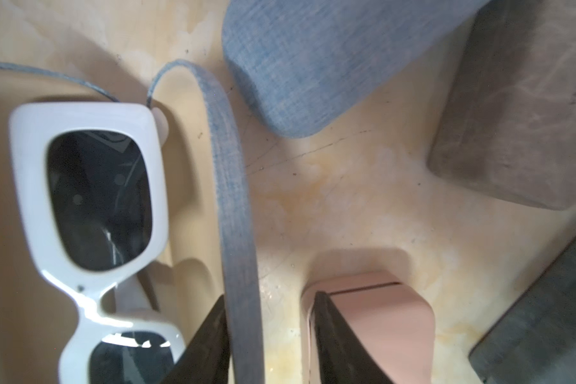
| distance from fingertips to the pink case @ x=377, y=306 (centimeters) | 5.9 |
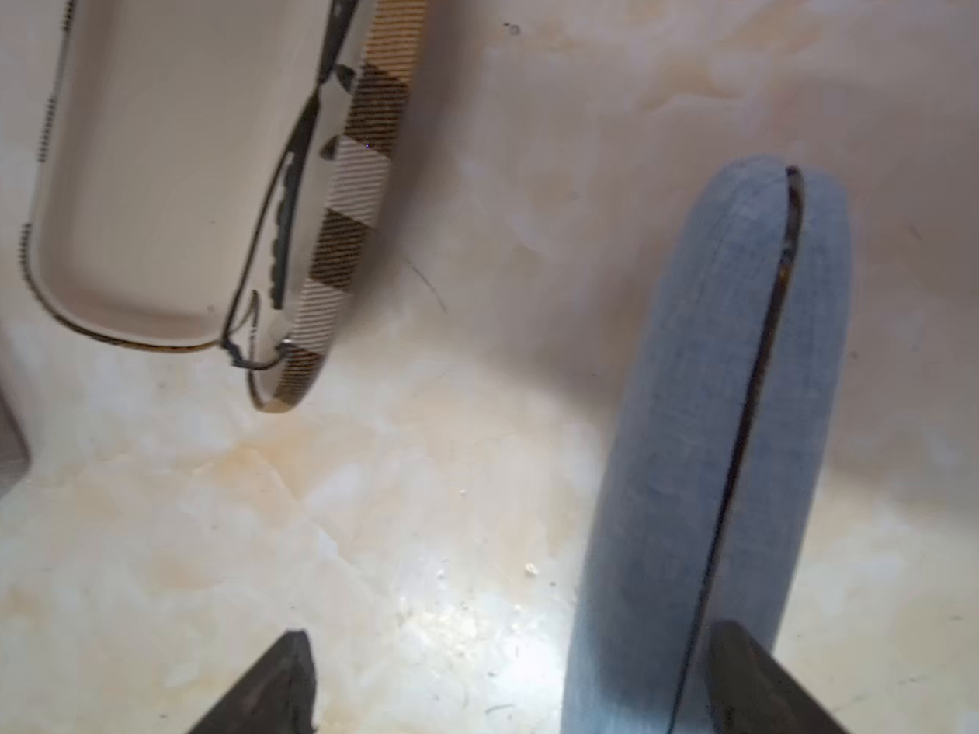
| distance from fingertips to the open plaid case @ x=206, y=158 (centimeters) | 17.0 |
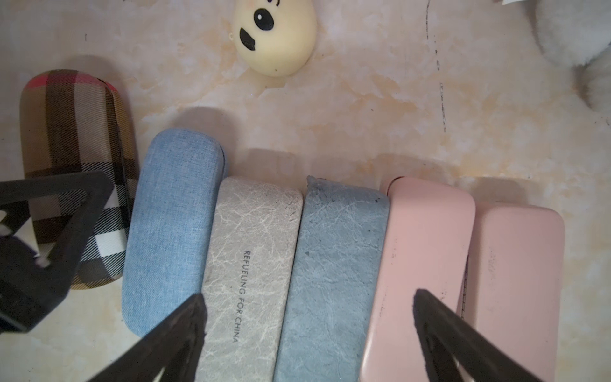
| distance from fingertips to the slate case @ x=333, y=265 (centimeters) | 7.7 |
